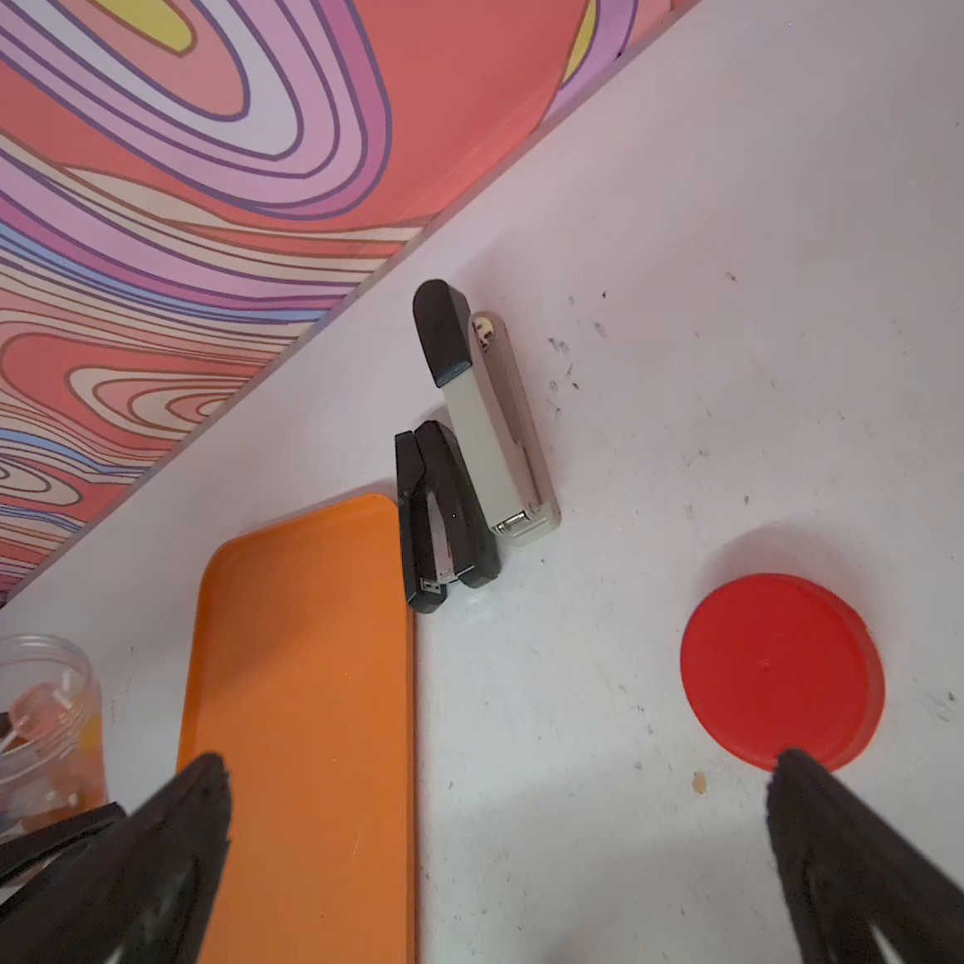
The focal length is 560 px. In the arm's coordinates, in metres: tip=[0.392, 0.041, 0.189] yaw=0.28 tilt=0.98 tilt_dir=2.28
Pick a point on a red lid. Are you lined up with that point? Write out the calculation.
Red lid: at (782, 670)
Spot straight below the gripper: (717, 744)
Error right in the picture ≈ 0.028 m
Error up in the picture ≈ 0.025 m
Picture right, in the arm's axes = (cos(yaw), sin(yaw)) = (cos(0.28), sin(0.28)) = (0.961, 0.276)
Picture up, in the arm's axes = (-sin(yaw), cos(yaw)) = (-0.276, 0.961)
Move = error right · picture right + error up · picture up = 0.028 · (0.961, 0.276) + 0.025 · (-0.276, 0.961) = (0.020, 0.032) m
New position = tip + move = (0.392, 0.041) + (0.020, 0.032) = (0.412, 0.073) m
Distance to move = √(0.020² + 0.032²) = 0.038 m
Lined up (within 0.02 m)? 0.038 ≥ 0.02, so no
